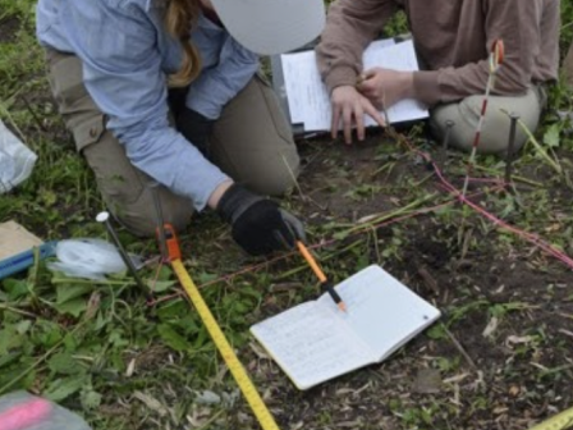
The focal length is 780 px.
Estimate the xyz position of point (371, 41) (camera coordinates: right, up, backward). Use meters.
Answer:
(0.39, 0.79, -3.53)

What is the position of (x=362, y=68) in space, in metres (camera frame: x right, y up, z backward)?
(0.33, 0.64, -3.36)

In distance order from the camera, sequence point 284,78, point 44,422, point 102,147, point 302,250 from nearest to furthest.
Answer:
point 44,422, point 302,250, point 102,147, point 284,78

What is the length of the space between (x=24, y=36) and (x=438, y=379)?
10.1 ft

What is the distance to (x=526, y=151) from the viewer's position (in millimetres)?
3070

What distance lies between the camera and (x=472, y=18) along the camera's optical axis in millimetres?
3083

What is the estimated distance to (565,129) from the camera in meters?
3.17

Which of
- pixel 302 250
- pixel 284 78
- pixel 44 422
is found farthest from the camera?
pixel 284 78

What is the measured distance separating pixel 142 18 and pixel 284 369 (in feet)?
3.69

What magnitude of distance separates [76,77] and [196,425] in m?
1.49

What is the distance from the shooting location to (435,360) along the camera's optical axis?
7.15 ft

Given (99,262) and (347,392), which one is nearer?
(347,392)

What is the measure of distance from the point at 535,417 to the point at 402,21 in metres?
2.56

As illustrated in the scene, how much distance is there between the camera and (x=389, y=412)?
2.06m

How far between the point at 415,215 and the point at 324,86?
0.90 meters

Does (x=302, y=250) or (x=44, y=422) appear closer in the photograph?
(x=44, y=422)

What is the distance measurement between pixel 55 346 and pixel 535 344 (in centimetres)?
140

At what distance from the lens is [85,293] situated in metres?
2.54

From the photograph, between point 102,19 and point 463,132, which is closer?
point 102,19

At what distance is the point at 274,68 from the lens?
11.5 ft

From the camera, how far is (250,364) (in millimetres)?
2252

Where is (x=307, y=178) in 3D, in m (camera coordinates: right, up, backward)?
(0.08, 0.15, -3.09)

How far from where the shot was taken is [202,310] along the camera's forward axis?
7.83 feet
